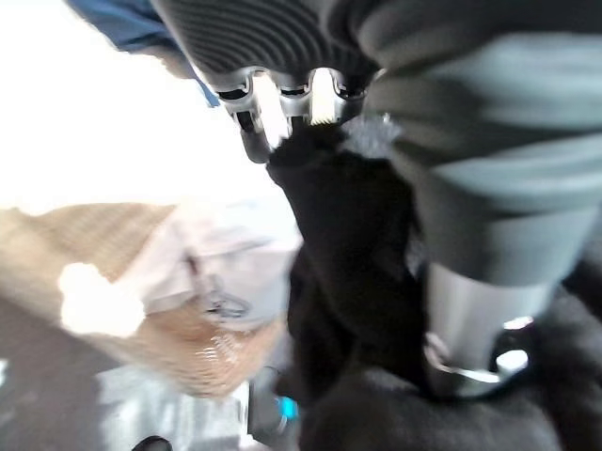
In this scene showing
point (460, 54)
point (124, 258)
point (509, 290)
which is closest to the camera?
point (460, 54)

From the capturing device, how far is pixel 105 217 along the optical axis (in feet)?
0.972

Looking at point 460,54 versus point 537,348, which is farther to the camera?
point 537,348

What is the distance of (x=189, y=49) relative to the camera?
0.231 feet

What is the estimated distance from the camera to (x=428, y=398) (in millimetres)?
79

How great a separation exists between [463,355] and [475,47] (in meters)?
0.068

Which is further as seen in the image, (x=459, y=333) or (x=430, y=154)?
(x=459, y=333)

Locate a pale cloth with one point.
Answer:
[226, 254]

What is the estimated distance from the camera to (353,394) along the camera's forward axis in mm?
82

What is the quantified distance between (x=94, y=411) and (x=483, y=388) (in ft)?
2.299

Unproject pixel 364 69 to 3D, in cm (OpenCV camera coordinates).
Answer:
(1.4, -4.3, 7.3)

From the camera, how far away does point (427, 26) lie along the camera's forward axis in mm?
41

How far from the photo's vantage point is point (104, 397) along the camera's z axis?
0.555 m

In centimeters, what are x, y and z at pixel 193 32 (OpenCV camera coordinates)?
(-2.5, -4.6, 6.5)

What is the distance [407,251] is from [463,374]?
34 millimetres

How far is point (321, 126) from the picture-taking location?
96 mm

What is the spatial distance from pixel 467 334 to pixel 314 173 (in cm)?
6.0

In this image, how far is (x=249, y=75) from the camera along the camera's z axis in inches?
3.18
